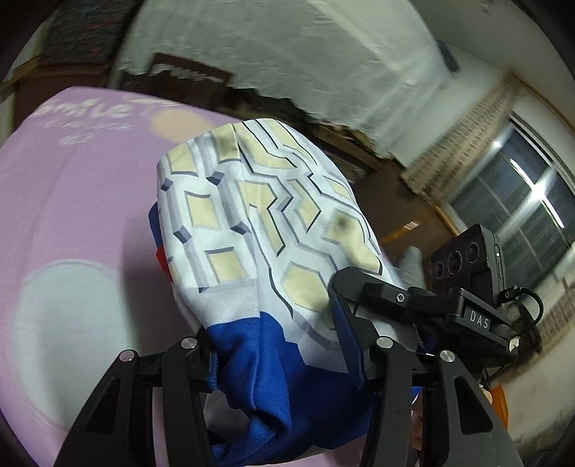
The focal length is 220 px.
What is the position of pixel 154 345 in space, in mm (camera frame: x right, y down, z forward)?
(-109, 83, 143)

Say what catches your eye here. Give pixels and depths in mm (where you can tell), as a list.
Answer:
- pink bed sheet (72, 201)
- large garment (259, 223): 137 mm

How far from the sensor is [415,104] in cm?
116.7

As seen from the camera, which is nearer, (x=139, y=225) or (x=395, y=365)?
(x=395, y=365)

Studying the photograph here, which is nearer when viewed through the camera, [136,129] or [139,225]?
[139,225]

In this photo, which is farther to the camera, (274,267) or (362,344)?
(274,267)

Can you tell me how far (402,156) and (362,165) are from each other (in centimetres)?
34.4

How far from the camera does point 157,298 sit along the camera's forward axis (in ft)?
0.559

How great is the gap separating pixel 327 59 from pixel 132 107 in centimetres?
99.8

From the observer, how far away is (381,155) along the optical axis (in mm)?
1459

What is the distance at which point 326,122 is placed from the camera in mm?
1158

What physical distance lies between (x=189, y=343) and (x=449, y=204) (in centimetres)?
177.9

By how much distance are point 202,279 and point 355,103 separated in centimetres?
138.8

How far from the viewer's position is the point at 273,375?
7.9 cm

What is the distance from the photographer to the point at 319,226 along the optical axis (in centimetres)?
14.7

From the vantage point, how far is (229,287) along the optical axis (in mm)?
95

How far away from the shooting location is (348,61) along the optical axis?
0.859 meters

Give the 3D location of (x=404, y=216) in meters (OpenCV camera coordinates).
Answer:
(0.829, -0.203, 1.420)
